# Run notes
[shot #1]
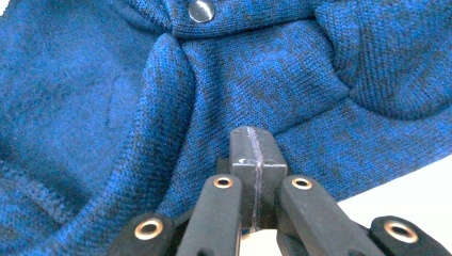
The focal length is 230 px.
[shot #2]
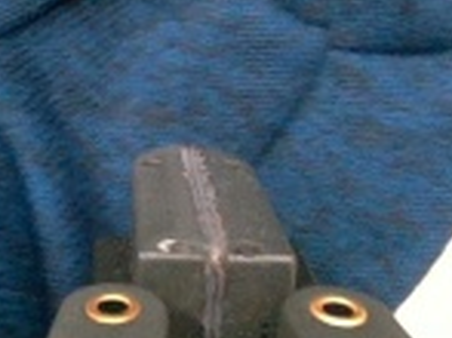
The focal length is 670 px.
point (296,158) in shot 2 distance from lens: 0.135 metres
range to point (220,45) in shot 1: 0.148 metres
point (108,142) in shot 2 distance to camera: 0.139 metres
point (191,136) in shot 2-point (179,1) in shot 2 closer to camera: point (191,136) in shot 2
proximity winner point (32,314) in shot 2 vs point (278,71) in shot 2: point (32,314) in shot 2
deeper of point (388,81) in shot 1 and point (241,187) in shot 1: point (388,81) in shot 1
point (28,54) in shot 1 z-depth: 0.162 metres
